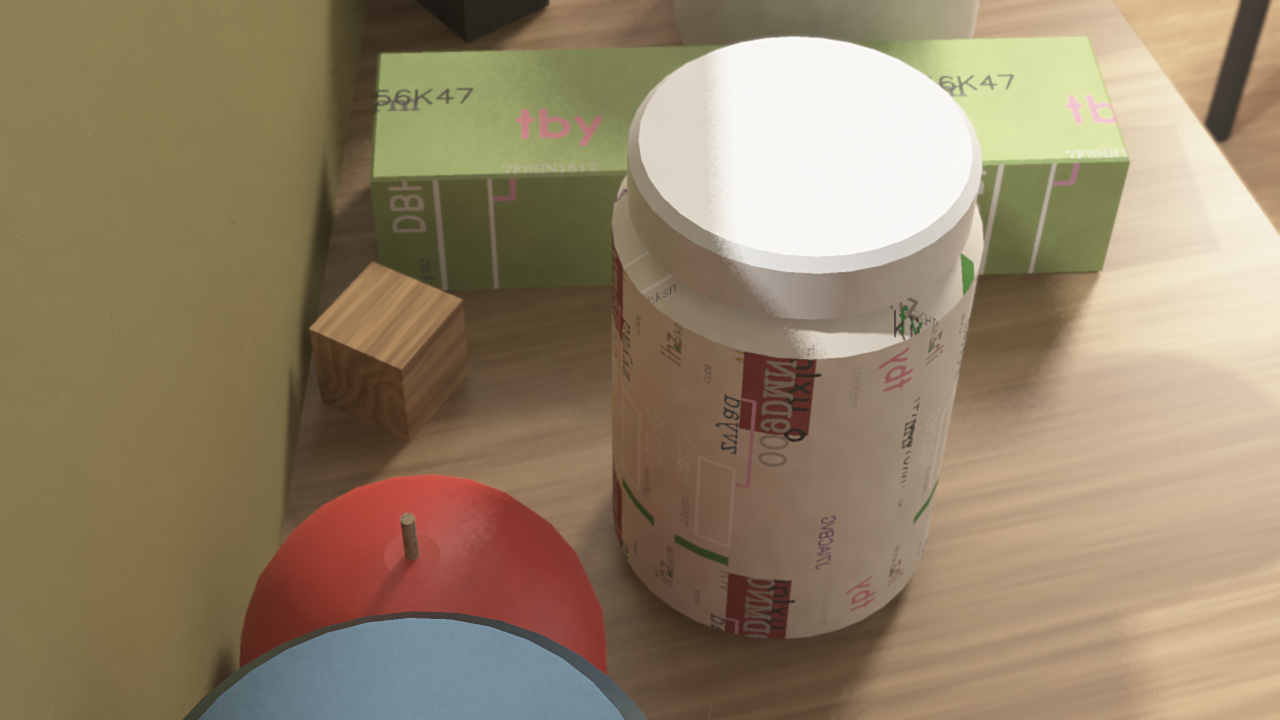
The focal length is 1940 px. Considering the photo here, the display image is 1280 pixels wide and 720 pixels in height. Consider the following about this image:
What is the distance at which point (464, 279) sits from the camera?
0.466 metres

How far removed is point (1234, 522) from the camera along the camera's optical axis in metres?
0.423

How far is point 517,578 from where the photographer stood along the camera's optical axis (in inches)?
13.35

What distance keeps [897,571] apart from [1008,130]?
0.119 meters

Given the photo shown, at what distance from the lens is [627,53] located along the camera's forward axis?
473 mm

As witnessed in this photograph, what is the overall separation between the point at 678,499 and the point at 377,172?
12.0 cm

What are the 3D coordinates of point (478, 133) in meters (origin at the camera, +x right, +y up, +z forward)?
(-0.038, 0.053, 0.452)

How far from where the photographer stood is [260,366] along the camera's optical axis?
39.2 cm

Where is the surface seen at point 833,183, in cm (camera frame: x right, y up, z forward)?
(3.3, 3.0, 33.3)

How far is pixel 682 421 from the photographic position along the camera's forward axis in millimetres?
355

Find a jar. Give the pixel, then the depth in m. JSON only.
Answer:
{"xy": [788, 330], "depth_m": 0.332}

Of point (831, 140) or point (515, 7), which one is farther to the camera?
point (515, 7)

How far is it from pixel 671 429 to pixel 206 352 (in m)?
0.085

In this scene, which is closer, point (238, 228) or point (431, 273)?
point (238, 228)

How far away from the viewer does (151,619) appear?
30.4 cm

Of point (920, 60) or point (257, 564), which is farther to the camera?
point (920, 60)

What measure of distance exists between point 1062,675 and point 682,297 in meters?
0.123

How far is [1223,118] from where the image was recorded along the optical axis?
189.2 cm
